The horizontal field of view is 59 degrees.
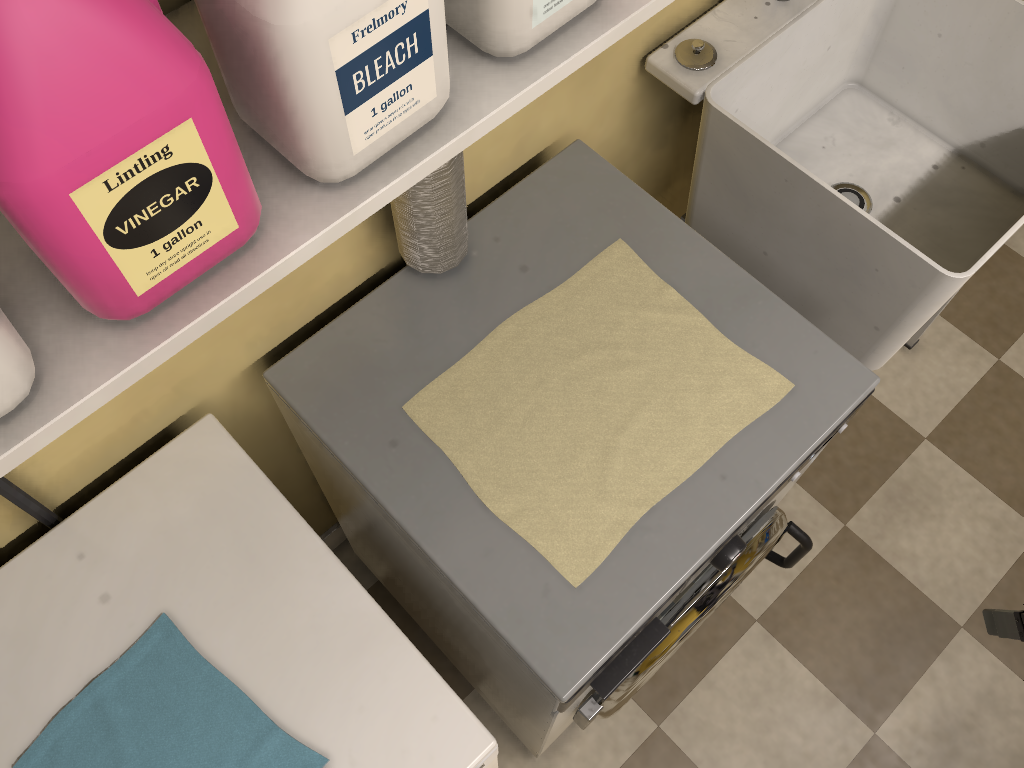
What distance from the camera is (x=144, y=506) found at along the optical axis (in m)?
1.106

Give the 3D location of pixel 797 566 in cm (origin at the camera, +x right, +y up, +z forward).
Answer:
(61.8, -39.5, 194.4)

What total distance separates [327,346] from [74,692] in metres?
0.507

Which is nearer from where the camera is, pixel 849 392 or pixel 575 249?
pixel 849 392

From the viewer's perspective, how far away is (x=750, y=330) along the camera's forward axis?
1.226 meters

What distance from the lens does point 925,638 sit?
1.877 metres

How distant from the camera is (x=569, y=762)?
5.788 ft

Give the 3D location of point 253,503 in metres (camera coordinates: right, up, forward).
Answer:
(-0.319, -0.148, 1.109)

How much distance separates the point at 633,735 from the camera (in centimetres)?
178.7

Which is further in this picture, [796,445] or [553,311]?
[553,311]

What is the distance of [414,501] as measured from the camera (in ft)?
3.648

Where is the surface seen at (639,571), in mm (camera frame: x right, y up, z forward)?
(152, -224, 1075)

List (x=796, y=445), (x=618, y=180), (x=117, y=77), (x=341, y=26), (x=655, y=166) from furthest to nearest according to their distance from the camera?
(x=655, y=166), (x=618, y=180), (x=796, y=445), (x=341, y=26), (x=117, y=77)

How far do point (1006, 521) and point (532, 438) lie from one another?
138.3 cm

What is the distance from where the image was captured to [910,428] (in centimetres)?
209.4

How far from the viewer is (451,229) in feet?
3.867

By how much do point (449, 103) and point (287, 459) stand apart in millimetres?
930

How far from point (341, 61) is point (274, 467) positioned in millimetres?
1028

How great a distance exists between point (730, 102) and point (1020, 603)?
1.249 metres

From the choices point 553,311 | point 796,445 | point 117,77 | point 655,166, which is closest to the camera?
point 117,77

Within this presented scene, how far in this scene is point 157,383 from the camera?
1135mm

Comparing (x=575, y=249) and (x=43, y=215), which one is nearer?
(x=43, y=215)

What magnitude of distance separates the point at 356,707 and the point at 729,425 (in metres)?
0.571
